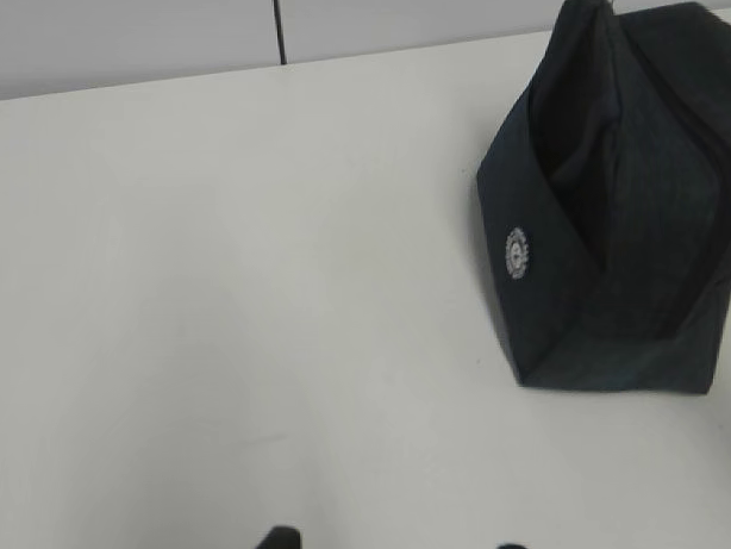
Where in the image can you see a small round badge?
(517, 253)

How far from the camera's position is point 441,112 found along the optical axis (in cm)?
51.2

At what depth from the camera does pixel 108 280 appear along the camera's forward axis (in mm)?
431

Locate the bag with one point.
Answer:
(622,237)

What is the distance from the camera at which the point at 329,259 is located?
433 mm

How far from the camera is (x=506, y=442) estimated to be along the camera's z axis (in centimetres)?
35.5

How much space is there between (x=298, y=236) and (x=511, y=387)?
19.0 cm

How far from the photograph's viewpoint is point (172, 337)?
0.404 meters

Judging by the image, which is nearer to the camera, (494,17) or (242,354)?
(242,354)

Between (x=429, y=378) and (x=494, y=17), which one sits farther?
(x=494, y=17)

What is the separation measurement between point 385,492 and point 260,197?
0.800ft

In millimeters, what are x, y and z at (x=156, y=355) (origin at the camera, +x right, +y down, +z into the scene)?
(-140, 54, 398)

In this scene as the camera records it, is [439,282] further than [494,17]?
No

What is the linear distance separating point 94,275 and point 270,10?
0.285 meters

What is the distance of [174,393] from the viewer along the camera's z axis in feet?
1.255

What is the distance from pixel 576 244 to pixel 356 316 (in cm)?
16.3

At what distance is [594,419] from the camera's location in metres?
0.361

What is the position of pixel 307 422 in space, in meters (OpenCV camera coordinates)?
(-0.036, 0.092, 0.368)

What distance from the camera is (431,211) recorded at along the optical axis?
17.87 inches
